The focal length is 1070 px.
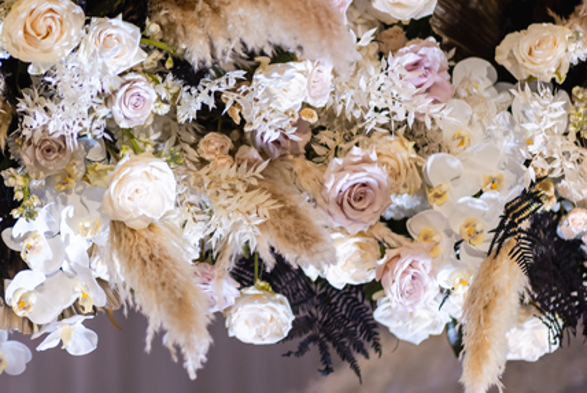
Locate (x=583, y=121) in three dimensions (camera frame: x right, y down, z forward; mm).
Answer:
(332, -88, 1279)

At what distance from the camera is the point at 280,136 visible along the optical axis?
116 centimetres

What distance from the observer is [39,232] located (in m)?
1.11

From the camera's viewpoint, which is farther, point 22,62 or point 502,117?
point 502,117

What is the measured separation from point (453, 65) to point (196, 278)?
0.40 m

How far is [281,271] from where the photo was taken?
4.22 ft

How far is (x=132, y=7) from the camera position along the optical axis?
108 cm

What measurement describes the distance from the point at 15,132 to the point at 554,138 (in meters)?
0.60

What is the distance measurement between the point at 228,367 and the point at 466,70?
118 inches

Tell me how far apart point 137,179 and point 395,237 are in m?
0.38

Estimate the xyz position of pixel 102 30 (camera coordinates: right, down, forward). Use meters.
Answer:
(-0.19, -0.16, 1.02)

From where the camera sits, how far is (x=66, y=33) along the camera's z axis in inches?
39.4

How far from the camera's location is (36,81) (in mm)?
1052

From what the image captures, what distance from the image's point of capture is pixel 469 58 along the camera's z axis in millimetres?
1296

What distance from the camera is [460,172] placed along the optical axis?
4.10 feet

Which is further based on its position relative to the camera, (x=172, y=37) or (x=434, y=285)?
(x=434, y=285)

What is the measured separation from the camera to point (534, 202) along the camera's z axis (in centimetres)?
128

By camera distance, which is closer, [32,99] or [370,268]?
[32,99]

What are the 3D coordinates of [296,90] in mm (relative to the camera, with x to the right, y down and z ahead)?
(3, -113, 1137)

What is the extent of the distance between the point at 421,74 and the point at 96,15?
14.6 inches

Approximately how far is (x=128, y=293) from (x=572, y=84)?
1.93ft
